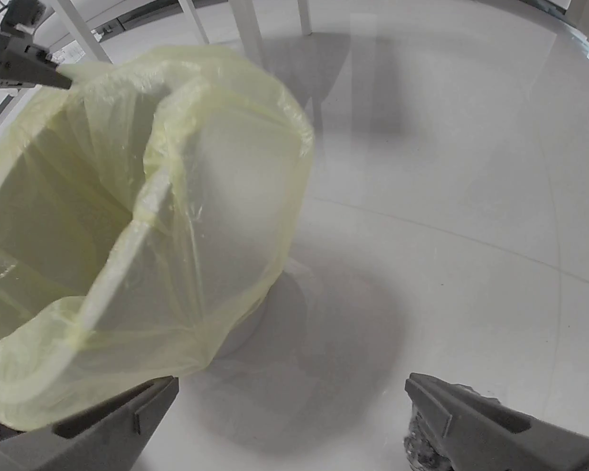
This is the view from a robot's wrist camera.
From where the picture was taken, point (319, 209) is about 34 centimeters away.
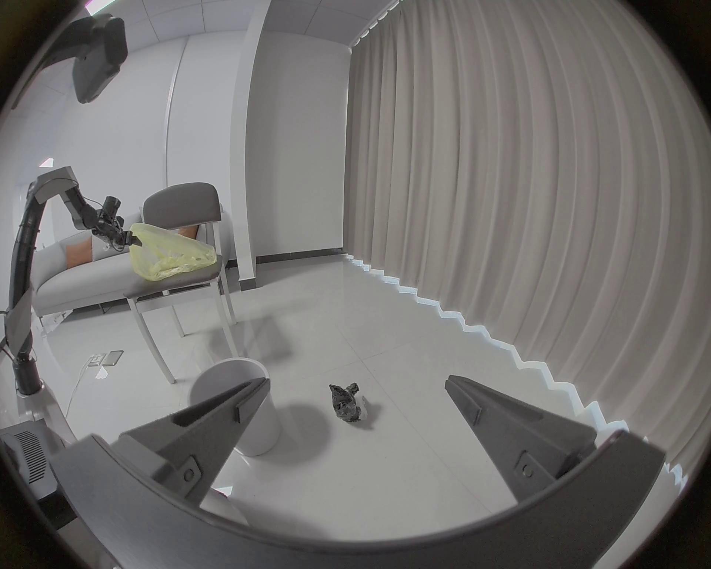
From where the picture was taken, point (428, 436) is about 50 centimeters away.
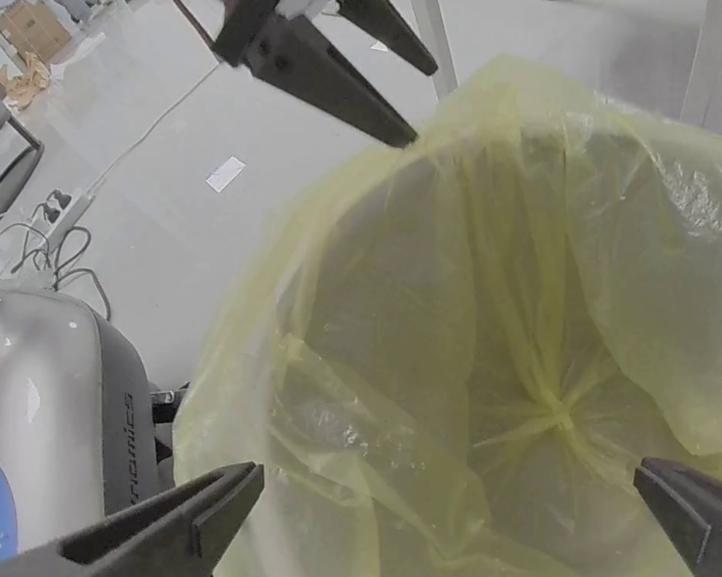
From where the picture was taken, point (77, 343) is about 25 centimeters away.
